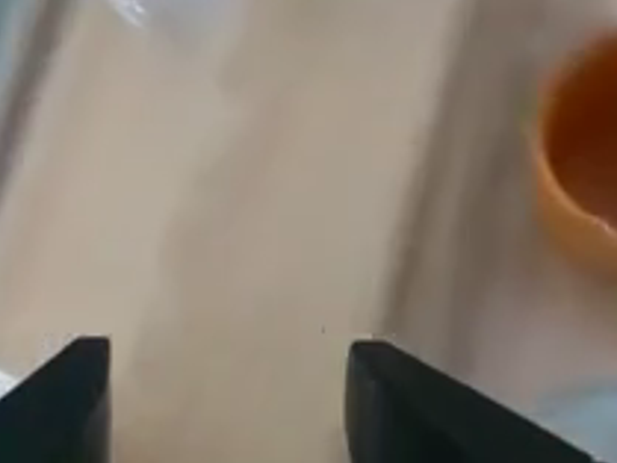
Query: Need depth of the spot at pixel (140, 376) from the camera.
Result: That's 16.7 inches.
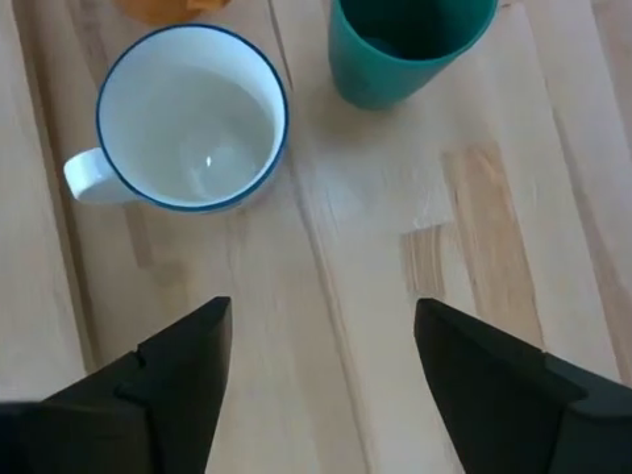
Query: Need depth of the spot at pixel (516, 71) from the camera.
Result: That's 12.2 inches.
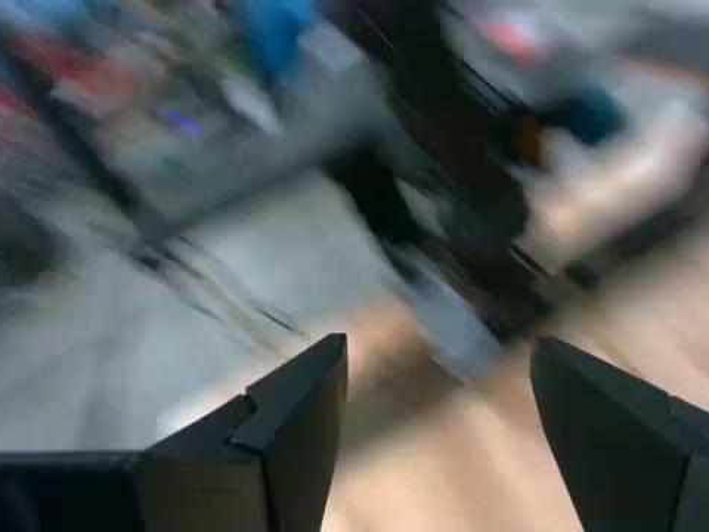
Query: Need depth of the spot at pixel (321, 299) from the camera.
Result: That's 71.6 inches.
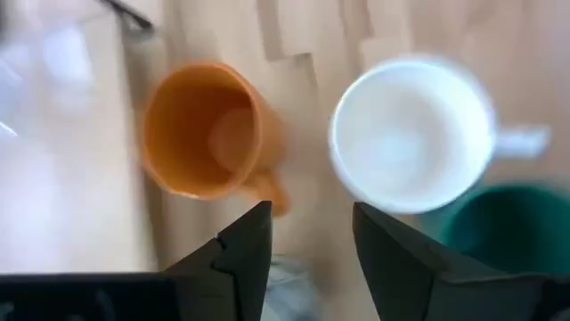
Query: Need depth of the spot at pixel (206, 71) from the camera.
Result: That's 7.5 inches.
